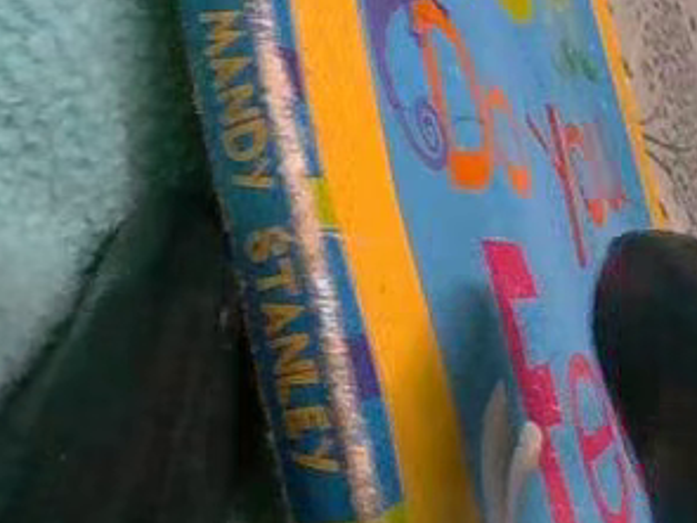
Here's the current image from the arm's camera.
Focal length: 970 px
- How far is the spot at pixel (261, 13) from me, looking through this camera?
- 8.2 centimetres, roughly.
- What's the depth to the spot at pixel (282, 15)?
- 8.5 centimetres.
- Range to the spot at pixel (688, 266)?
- The spot at pixel (688, 266) sits about 8.9 centimetres away.
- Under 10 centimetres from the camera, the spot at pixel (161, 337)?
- yes
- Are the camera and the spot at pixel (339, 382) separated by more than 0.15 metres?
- no
